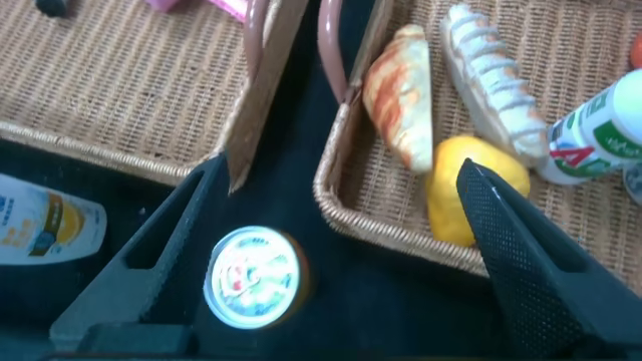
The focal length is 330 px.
What's the camera-distance offset of the long pale bread seen at <494, 81> beyond the can seen at <254, 279>? 0.043 meters.
What's the camera-distance offset of point <104, 236> beyond the croissant seen at <403, 95>? 0.077 meters.
What's the camera-distance offset of point <495, 154> beyond point <588, 282>? 0.147 meters.
What's the camera-distance offset of point <145, 114> beyond point <133, 158>? 0.081 meters.
